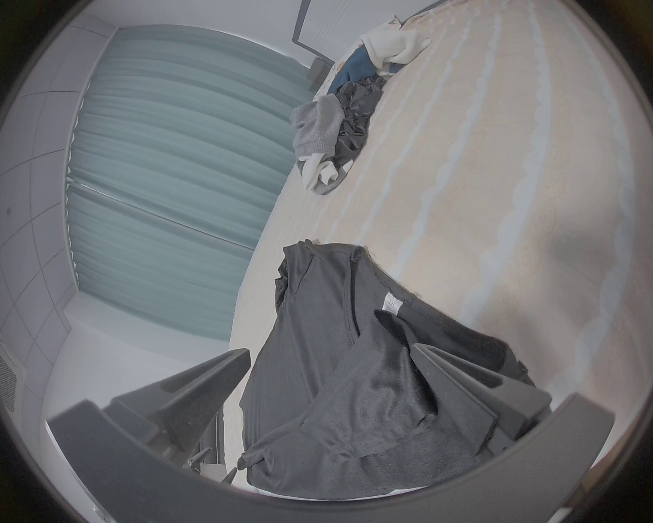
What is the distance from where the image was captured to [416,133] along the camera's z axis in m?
0.183

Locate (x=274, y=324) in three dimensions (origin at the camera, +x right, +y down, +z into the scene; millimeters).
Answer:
(-116, 142, 376)

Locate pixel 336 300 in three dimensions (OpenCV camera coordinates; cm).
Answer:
(1.2, 4.8, 21.7)

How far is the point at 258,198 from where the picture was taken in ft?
4.793

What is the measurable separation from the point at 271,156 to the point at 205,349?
100.42 inches

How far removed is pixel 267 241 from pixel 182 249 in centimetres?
126.5

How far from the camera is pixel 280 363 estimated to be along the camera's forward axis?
0.974 ft

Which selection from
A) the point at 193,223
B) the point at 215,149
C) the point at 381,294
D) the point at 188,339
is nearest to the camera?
the point at 381,294

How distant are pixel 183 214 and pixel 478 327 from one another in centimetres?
191.9

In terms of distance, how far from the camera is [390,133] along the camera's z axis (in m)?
0.235

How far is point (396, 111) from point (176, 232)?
193.3 cm

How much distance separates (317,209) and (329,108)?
0.716 ft

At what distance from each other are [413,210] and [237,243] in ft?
5.699

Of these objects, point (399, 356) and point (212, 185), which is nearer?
point (399, 356)

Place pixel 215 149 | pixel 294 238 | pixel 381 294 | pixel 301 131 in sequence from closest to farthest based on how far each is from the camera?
pixel 381 294, pixel 301 131, pixel 294 238, pixel 215 149

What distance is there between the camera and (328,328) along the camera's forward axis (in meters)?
0.214

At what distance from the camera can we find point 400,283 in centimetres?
15.3

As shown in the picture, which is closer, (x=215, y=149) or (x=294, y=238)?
(x=294, y=238)

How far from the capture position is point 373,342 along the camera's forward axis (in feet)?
0.445

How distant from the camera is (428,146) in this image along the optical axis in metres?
0.163

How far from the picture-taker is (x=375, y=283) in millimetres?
174

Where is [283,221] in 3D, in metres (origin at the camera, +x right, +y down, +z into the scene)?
(-0.176, -0.164, 0.709)

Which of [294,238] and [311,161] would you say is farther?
[294,238]
